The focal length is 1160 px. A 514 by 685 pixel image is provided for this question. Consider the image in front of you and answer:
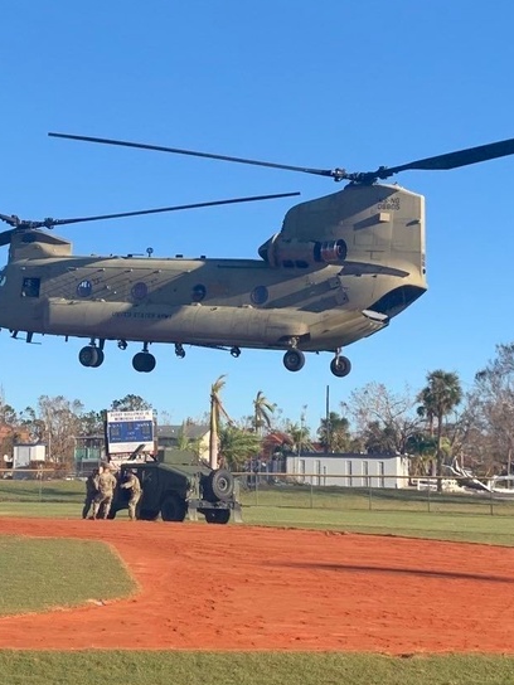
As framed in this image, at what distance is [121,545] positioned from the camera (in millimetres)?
24976

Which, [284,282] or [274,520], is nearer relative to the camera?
[284,282]

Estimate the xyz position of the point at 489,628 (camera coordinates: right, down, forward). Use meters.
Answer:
(2.76, 3.46, 14.30)

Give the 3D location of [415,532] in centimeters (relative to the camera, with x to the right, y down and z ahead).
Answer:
(466, 569, 3533)

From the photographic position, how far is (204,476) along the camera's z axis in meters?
34.4

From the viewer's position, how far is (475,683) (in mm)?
10410

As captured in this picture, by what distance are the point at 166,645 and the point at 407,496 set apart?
170ft

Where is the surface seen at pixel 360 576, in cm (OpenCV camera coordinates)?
(177, 406, 2035)

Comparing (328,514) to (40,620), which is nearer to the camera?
(40,620)

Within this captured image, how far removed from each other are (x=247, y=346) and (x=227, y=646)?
12.1 m

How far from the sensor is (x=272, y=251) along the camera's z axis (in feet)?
76.7

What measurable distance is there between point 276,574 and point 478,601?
4.05 metres

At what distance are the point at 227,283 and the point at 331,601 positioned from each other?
338 inches

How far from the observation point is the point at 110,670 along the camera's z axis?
33.5ft

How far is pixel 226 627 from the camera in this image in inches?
534

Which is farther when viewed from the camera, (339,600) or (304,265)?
(304,265)

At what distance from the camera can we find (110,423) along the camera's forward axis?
5402 cm

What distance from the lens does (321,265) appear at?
2320 centimetres

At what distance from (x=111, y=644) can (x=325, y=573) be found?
918 cm

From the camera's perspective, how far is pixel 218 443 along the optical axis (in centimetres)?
7544

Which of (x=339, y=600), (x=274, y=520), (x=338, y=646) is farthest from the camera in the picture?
(x=274, y=520)

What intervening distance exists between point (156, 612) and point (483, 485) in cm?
6946

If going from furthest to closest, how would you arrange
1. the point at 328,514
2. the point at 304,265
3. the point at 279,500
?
1. the point at 279,500
2. the point at 328,514
3. the point at 304,265
